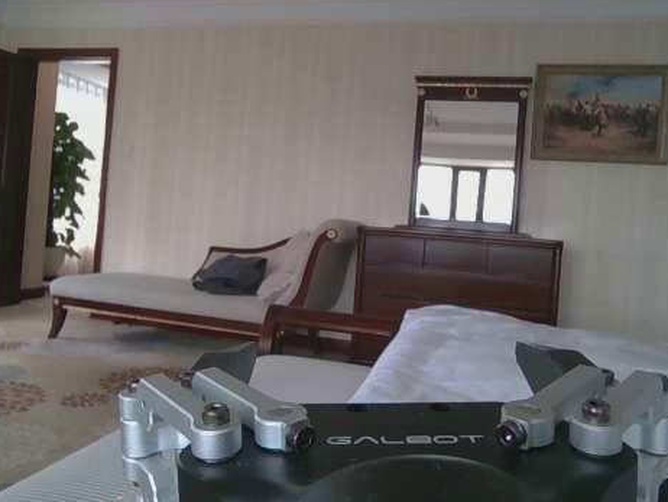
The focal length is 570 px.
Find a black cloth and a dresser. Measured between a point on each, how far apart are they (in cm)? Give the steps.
Black cloth: pixel (233, 274), depth ≈ 350.5 cm
Dresser: pixel (409, 266), depth ≈ 332.6 cm
Offset in the image plane ≈ 106.9 cm
Depth offset = 350.5 − 332.6 = 17.9 cm
Straight-line distance = √(offset in the image plane² + depth offset²) = √(106.9² + 17.9²) = 108.4 cm
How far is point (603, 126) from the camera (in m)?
3.536
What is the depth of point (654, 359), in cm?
127.0
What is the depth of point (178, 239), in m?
4.214
